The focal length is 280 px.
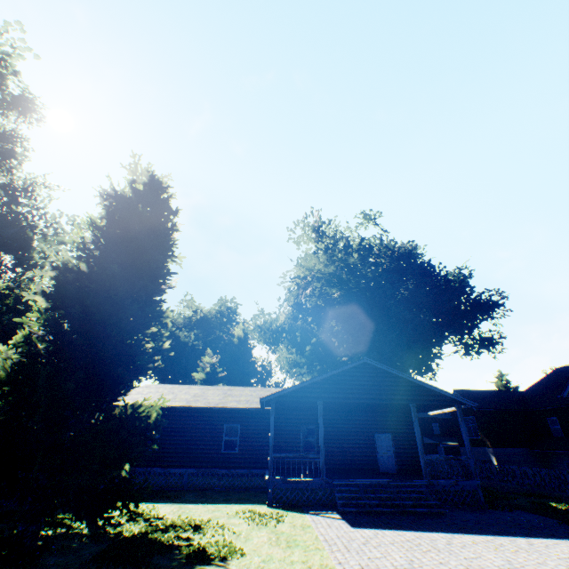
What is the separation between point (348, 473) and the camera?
677 inches

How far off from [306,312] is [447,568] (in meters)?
25.1

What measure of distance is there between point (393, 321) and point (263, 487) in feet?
77.6

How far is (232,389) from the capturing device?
2328 centimetres

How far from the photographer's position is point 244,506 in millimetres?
12875

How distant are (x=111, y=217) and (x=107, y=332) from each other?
4462 mm

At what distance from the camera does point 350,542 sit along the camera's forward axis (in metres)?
8.27

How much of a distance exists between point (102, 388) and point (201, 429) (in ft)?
38.2

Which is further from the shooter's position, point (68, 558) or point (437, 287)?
point (437, 287)

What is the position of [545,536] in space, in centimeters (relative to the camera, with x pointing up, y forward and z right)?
(-817, 922, 846)

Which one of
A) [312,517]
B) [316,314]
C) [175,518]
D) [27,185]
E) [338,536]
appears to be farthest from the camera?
[27,185]

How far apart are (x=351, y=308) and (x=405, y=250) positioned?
36.3 feet

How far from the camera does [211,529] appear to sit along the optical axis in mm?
9352

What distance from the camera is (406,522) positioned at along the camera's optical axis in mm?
10617

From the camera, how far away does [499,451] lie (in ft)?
89.2

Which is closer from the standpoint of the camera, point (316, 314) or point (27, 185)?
point (316, 314)

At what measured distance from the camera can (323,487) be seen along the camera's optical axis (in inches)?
523

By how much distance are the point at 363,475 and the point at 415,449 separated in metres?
4.66

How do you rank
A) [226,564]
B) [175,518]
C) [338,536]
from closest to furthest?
[226,564] → [338,536] → [175,518]

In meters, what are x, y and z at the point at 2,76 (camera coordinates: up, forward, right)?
(20.98, 28.75, -28.53)

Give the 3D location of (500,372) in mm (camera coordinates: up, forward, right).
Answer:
(-15458, 50219, 38056)

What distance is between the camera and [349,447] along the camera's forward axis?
18453 millimetres

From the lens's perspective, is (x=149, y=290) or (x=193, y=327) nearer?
(x=149, y=290)
